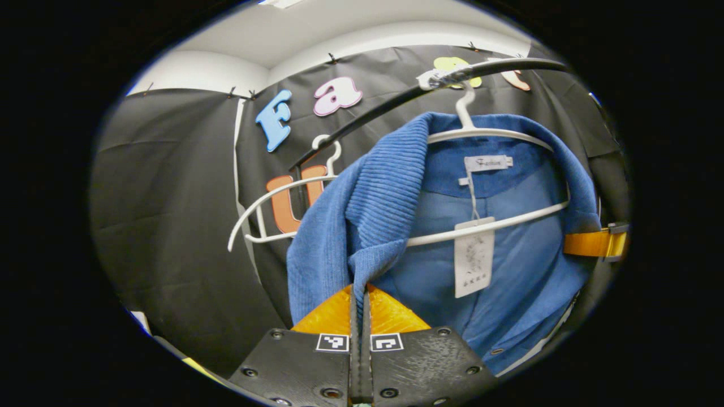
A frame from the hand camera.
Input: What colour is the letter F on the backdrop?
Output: Light blue.
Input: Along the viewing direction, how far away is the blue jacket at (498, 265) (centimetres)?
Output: 13.4 cm
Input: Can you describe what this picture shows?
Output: A gripper is holding the edge of a blue corduroy garment that hangs on a white hanger from a black rail, with an empty hanger beside it and colourful letters on a dark backdrop.
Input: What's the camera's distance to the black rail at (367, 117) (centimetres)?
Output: 21.2 cm
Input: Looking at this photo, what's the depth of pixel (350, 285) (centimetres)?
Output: 12.3 cm
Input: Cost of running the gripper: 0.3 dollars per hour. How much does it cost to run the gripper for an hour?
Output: It costs 0.3 dollars per hour.
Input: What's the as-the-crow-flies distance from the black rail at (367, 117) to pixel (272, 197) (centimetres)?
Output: 64.4 cm
